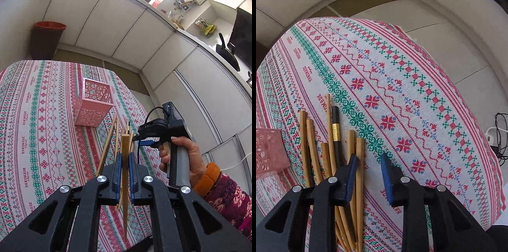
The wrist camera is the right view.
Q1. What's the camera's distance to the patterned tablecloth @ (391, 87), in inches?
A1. ~5.0in

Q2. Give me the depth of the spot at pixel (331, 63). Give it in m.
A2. ~0.138m

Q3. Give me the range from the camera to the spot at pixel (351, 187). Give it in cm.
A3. ~7.7cm

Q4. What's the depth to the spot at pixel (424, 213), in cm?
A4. ~4.8cm

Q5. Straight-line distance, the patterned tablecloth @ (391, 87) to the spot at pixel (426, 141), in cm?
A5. ~6.9cm

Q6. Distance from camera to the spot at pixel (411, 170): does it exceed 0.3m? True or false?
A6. false

